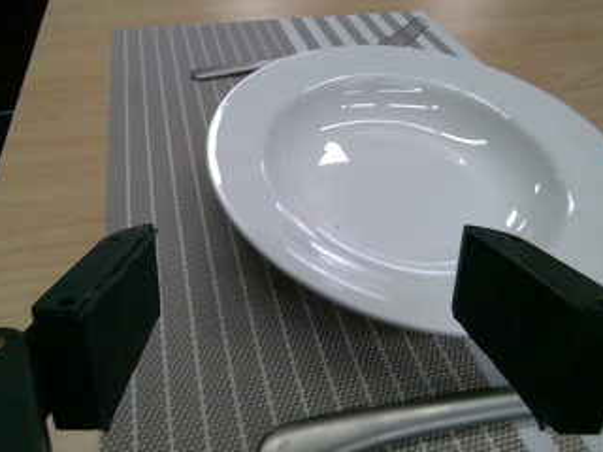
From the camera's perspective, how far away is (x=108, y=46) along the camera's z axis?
0.332m

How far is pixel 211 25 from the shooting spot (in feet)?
1.206

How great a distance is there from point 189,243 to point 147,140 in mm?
92

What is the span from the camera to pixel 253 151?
0.671ft

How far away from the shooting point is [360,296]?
150mm

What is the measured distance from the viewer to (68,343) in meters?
0.060

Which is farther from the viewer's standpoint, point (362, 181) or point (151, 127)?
point (151, 127)

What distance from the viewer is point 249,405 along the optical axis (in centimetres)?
15.5

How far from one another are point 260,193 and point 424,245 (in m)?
0.086

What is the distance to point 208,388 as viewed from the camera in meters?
0.157

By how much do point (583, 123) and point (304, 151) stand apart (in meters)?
0.154

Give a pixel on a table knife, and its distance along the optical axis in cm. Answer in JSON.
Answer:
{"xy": [400, 422], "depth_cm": 15.0}

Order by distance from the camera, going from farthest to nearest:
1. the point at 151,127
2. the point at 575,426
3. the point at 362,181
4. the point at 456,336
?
the point at 151,127
the point at 362,181
the point at 456,336
the point at 575,426

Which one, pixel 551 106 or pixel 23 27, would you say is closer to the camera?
pixel 551 106

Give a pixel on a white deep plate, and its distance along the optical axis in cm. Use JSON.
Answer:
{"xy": [428, 177], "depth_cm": 24.0}

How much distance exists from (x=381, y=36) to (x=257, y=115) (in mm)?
213

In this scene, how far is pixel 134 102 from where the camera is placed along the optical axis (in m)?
0.279

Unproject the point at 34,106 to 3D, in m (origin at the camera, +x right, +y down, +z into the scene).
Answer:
(-0.185, -0.083, 0.270)

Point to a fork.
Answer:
(234, 70)

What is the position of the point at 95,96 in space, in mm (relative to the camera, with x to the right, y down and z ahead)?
(-148, -92, 281)

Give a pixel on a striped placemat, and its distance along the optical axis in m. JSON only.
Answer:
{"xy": [183, 189], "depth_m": 0.226}
